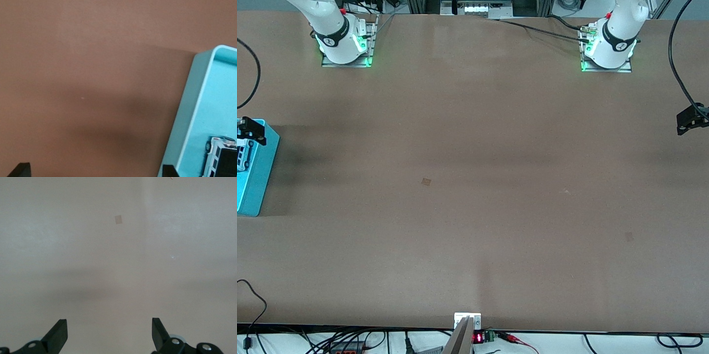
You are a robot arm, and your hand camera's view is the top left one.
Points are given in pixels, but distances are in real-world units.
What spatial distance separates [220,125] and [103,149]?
25.0 centimetres

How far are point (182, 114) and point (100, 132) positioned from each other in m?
0.169

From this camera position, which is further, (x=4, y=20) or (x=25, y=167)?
(x=4, y=20)

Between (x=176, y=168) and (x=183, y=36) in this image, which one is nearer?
(x=176, y=168)

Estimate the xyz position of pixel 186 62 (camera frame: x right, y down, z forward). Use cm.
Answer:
(13.6, -5.2, 44.9)

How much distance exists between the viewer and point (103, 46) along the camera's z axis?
1.444 feet

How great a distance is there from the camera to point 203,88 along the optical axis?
34.8 centimetres

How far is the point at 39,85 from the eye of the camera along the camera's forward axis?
0.447m

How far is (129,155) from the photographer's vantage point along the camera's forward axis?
1.550 ft

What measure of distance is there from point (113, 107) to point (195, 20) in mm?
236

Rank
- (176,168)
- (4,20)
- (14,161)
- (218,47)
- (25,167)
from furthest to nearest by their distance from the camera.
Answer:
(14,161) > (4,20) > (176,168) > (218,47) > (25,167)

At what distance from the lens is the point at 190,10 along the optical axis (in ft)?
1.428

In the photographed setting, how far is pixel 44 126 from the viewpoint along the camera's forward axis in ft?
1.506

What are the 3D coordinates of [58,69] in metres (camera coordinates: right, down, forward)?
(-0.120, -0.037, 0.444)

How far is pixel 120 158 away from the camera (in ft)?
1.550

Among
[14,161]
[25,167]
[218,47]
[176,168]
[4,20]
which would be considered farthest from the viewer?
[14,161]

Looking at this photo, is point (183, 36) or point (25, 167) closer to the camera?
point (25, 167)

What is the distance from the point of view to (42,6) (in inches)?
16.80

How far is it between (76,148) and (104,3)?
29.9 cm

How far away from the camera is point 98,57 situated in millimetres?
442

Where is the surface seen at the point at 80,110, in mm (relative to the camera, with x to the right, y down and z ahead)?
(-78, 46, 456)

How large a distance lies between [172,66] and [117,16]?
147 millimetres

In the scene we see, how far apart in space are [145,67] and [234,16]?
20.0 cm
